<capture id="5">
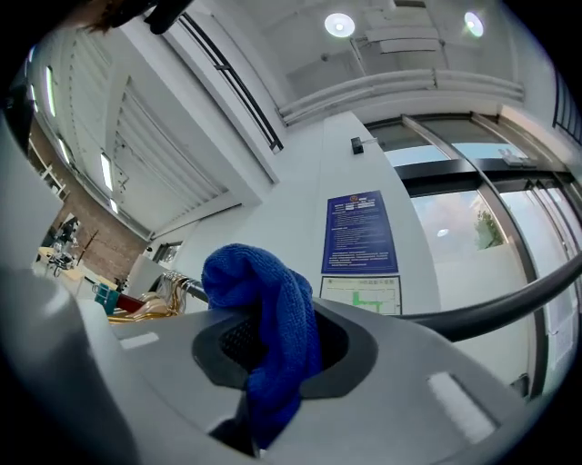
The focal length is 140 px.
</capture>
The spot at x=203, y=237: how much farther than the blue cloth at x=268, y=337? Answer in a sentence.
The gap is 4.4 feet.
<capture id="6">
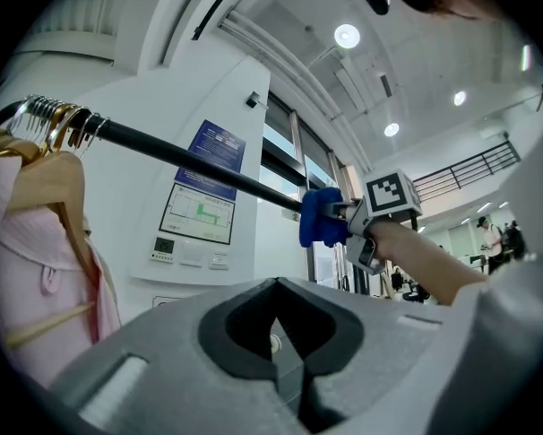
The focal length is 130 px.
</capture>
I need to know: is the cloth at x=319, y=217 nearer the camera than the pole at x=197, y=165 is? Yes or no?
no
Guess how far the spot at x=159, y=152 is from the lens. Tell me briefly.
0.4 feet or so.
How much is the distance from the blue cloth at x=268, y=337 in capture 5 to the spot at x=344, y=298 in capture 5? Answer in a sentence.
I get 1.5 feet.
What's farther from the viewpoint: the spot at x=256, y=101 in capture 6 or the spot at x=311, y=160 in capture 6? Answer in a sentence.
The farther one is the spot at x=311, y=160 in capture 6.
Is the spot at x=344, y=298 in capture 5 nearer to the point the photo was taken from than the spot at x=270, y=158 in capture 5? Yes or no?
yes
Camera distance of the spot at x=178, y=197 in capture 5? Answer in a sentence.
The spot at x=178, y=197 in capture 5 sits about 5.8 feet away.
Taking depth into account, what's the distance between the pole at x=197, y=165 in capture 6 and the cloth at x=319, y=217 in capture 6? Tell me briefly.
About 0.8 feet.
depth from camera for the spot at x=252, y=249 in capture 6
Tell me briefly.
2.2 feet or so.
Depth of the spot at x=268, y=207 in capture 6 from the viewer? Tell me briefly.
4.4 feet or so.
